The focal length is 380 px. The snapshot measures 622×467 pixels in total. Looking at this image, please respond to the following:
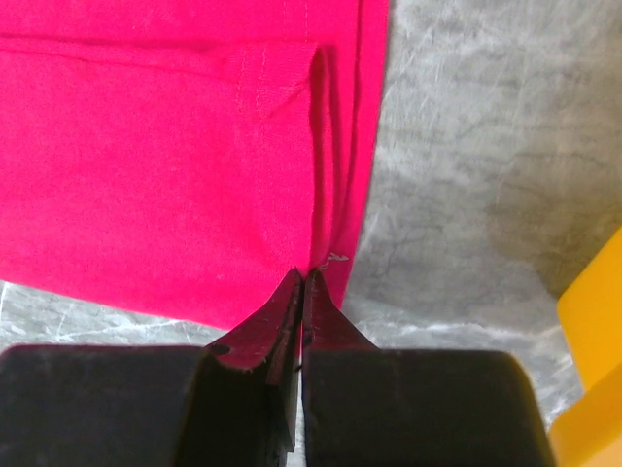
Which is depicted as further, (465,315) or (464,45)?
(465,315)

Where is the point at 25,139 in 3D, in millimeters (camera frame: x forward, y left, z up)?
(145, 112, 35)

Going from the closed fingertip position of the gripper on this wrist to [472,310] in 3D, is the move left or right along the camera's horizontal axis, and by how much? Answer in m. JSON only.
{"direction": "right", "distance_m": 0.065}

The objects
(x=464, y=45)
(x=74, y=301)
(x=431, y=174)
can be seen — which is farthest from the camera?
(x=74, y=301)

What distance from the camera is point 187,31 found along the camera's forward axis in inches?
4.55

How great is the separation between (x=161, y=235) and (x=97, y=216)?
29mm

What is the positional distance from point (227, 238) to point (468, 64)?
0.332 feet

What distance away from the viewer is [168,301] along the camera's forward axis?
0.175 metres

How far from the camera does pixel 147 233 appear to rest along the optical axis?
0.157 meters

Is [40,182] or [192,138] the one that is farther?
[40,182]

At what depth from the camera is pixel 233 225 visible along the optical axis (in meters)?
0.146

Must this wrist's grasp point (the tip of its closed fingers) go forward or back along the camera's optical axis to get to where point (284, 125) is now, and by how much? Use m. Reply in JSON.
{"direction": "back", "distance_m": 0.027}

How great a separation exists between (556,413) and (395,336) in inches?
3.16

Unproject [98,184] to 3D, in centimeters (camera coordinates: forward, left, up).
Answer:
(15.0, 8.7, 1.9)

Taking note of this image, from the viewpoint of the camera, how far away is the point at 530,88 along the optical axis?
0.105 m

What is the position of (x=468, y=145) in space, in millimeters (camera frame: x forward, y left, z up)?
(116, -46, 26)

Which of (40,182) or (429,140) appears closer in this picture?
(429,140)

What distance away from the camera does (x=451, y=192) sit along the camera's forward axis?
125 mm

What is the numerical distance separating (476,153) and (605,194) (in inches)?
1.61

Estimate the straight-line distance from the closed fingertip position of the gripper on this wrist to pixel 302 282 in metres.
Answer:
0.019

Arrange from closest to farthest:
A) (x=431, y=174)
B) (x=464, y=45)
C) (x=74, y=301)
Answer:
1. (x=464, y=45)
2. (x=431, y=174)
3. (x=74, y=301)

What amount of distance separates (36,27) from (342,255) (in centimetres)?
12.8

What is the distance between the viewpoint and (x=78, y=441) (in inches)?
1.15

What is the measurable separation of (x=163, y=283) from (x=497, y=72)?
0.495 ft

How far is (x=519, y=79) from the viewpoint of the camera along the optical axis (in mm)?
104

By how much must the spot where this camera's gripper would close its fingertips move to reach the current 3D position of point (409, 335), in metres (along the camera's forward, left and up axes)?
(0.011, -0.044, -0.025)

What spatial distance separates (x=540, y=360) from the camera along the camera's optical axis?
0.501 feet
